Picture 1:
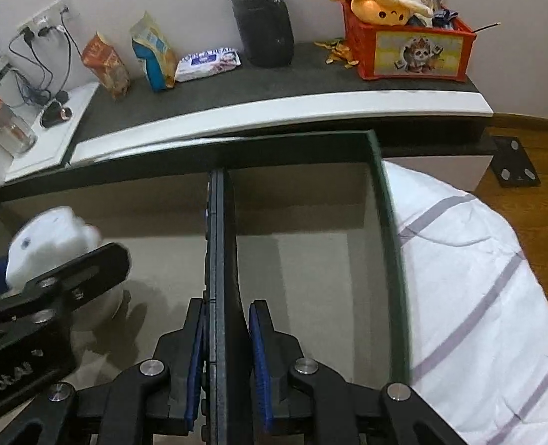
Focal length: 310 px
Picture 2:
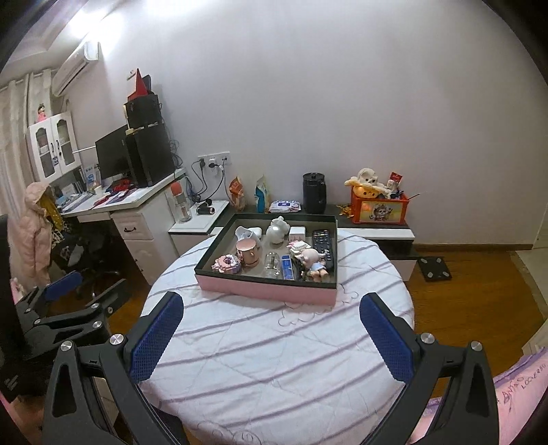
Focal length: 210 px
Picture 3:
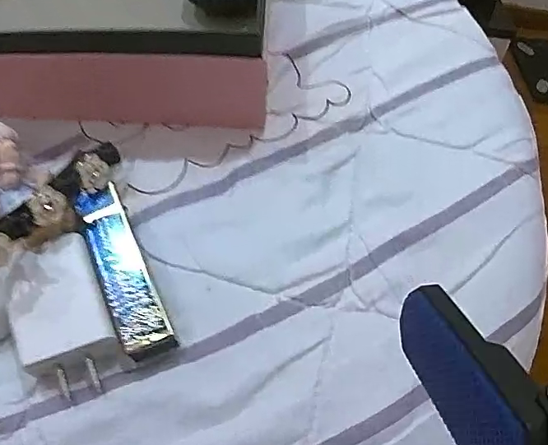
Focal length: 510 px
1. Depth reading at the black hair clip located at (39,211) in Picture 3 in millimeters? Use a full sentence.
Along the camera's viewing axis, the black hair clip located at (39,211) in Picture 3 is 184 millimetres out.
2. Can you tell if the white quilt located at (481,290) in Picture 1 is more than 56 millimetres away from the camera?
yes
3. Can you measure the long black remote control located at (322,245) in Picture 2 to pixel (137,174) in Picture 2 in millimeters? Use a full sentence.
The estimated distance from pixel (137,174) in Picture 2 to the long black remote control located at (322,245) in Picture 2 is 1207 millimetres.
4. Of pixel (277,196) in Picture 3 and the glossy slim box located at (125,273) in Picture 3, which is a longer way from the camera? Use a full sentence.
Of pixel (277,196) in Picture 3 and the glossy slim box located at (125,273) in Picture 3, the one with the larger depth is pixel (277,196) in Picture 3.
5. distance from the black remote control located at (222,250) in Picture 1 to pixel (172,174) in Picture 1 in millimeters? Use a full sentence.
distance from the black remote control located at (222,250) in Picture 1 to pixel (172,174) in Picture 1 is roughly 65 millimetres
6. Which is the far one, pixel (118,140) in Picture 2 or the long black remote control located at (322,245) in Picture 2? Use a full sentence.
From the camera's viewpoint, the farther of pixel (118,140) in Picture 2 and the long black remote control located at (322,245) in Picture 2 is pixel (118,140) in Picture 2.
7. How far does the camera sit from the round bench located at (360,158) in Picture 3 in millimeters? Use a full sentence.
The image puts the round bench located at (360,158) in Picture 3 at a depth of 245 millimetres.
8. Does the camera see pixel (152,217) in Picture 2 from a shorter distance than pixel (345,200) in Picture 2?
yes
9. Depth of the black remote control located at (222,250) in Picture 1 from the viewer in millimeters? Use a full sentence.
The range from the camera to the black remote control located at (222,250) in Picture 1 is 115 millimetres.
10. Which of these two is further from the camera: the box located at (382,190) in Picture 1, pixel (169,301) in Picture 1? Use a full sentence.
Of the box located at (382,190) in Picture 1 and pixel (169,301) in Picture 1, the more distant from the viewpoint is pixel (169,301) in Picture 1.
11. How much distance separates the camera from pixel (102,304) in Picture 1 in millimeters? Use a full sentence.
Measured from the camera, pixel (102,304) in Picture 1 is 134 millimetres away.
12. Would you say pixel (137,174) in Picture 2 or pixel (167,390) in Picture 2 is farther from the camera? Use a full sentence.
From the camera's viewpoint, the farther of pixel (137,174) in Picture 2 and pixel (167,390) in Picture 2 is pixel (137,174) in Picture 2.
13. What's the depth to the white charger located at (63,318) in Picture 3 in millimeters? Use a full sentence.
Seen from the camera, the white charger located at (63,318) in Picture 3 lies at a depth of 181 millimetres.
